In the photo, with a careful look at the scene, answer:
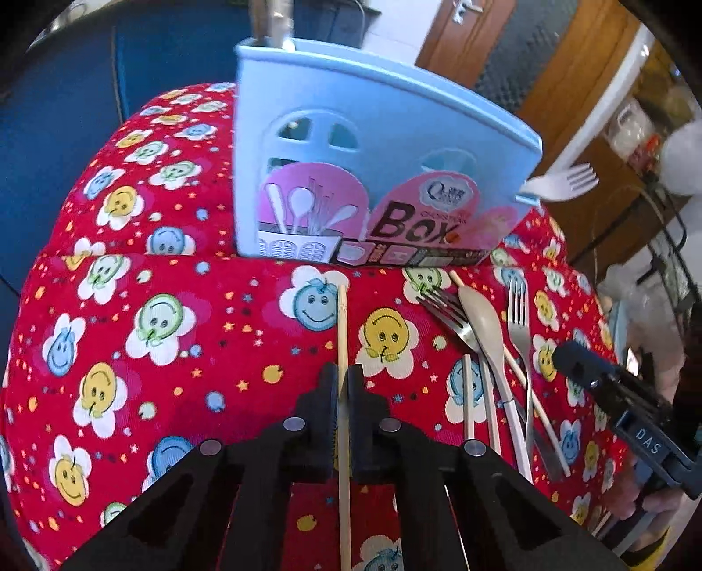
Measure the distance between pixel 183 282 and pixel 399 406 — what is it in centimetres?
13.1

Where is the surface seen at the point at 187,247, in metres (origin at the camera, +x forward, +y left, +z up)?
(0.153, 0.103, 0.035)

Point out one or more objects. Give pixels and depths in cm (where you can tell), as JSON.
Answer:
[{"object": "beige spoon", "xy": [480, 316], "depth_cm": 14.8}, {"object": "single wooden chopstick", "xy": [342, 316], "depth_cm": 14.1}, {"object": "steel fork", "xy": [519, 316], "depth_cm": 17.3}, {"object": "white plastic fork", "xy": [566, 180]}, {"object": "light blue utensil box", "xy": [373, 153], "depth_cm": 9.7}]

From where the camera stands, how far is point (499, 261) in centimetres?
22.9

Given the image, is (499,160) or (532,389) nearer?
(499,160)

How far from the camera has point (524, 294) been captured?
18.6cm

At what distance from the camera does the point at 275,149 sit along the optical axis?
93 millimetres

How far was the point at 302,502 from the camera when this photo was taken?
0.312 feet

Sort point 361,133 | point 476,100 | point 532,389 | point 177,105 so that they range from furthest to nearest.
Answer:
point 177,105
point 532,389
point 476,100
point 361,133

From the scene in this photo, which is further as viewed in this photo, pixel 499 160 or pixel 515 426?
pixel 515 426

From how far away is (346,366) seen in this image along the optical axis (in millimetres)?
127

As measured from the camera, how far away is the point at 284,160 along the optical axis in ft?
0.32

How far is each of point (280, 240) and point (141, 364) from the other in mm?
98

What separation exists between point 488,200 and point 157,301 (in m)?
0.19

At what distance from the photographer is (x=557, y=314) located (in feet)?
0.63

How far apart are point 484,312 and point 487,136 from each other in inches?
4.00

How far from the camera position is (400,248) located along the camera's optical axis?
0.510 feet

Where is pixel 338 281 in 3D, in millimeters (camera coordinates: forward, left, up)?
(152, 4, 11)
